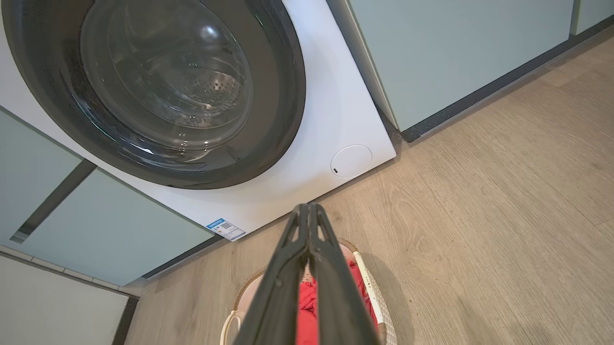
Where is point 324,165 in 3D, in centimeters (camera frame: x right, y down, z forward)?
(5.2, -1.4, 62.8)

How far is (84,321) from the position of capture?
83.4 centimetres

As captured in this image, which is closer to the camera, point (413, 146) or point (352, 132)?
point (352, 132)

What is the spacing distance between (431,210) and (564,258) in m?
0.226

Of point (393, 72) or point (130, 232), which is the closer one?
point (393, 72)

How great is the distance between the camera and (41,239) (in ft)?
2.303

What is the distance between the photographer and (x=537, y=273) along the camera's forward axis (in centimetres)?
36.6

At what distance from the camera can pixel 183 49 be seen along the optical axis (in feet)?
1.401

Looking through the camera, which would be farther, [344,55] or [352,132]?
[352,132]

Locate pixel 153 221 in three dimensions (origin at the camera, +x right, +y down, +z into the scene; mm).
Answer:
(-455, 152, 709)

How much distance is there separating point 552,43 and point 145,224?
46.13 inches

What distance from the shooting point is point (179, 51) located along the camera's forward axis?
0.429m

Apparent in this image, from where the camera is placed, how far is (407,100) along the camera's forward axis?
0.551 m

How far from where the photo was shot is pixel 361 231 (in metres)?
0.598

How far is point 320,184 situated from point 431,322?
397 millimetres

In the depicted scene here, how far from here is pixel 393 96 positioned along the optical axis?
53.8 centimetres

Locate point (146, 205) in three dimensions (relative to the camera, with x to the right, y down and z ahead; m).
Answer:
(-0.445, 0.097, 0.659)

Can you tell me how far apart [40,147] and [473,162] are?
985mm

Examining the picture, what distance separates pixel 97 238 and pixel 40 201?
0.193 meters

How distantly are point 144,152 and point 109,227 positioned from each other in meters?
0.362

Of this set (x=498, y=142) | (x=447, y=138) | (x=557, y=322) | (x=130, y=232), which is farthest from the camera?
(x=130, y=232)

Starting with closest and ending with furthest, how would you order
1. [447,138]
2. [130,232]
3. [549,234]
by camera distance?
[549,234]
[447,138]
[130,232]

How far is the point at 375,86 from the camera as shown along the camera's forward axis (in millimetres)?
522
